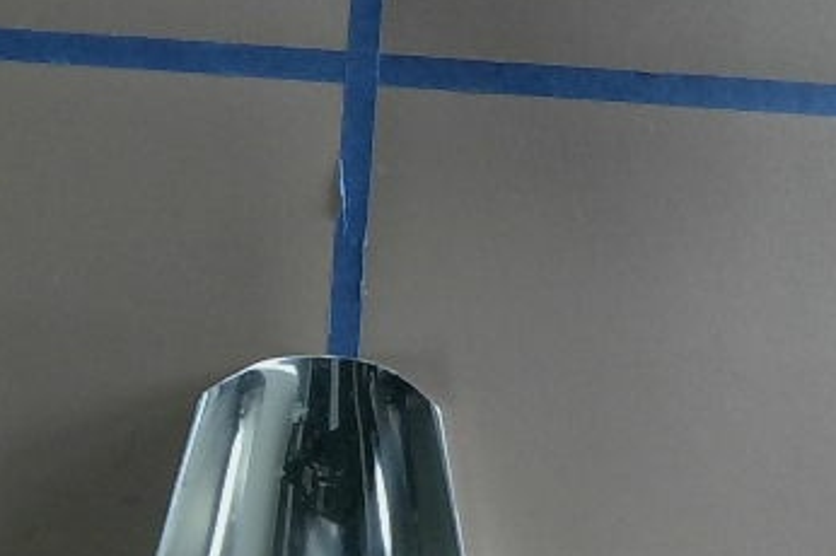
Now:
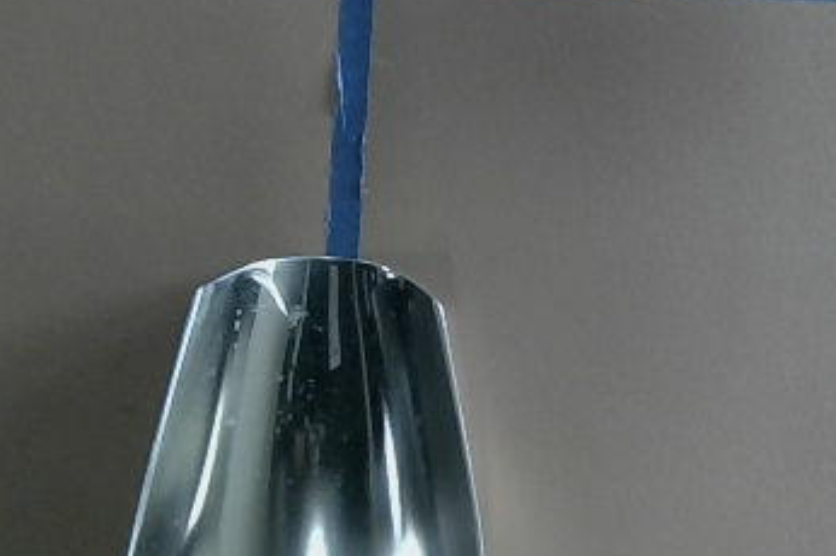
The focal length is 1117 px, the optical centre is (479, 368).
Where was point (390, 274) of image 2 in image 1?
[388, 373]
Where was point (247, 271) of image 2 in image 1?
[251, 371]
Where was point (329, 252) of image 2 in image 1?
[330, 351]
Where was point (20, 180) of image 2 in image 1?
[31, 278]
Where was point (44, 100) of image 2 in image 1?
[56, 201]
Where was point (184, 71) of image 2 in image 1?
[192, 175]
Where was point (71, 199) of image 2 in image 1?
[80, 297]
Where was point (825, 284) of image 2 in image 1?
[808, 385]
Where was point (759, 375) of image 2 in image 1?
[745, 473]
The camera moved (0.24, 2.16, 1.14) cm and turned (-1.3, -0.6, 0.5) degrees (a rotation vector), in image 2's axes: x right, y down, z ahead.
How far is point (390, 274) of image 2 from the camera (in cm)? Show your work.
Same point in image 1: (388, 373)
Lens distortion: small
With the camera's turn undone = (388, 373) rotated by (1.3, 0.6, -0.5) degrees = (400, 348)
Parallax in y = 348 - 274 = 74 px
Pixels from centre = 348 - 368 = -20 px
Depth = (focal length × move down - pixels from centre × move ahead) / parallax = (1117 × 2.16 - (-20) × 1.14) / 74 = (2412.72 - (-22.8)) / 74 = 2435.52 / 74 = 32.9 cm
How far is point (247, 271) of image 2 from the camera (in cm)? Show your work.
Same point in image 1: (251, 371)
Lens distortion: small
With the camera's turn undone = (251, 371) rotated by (1.3, 0.6, -0.5) degrees = (263, 348)
Parallax in y = 348 - 271 = 77 px
Pixels from centre = 348 - 368 = -20 px
Depth = (focal length × move down - pixels from centre × move ahead) / parallax = (1117 × 2.16 - (-20) × 1.14) / 77 = (2412.72 - (-22.8)) / 77 = 2435.52 / 77 = 31.6 cm
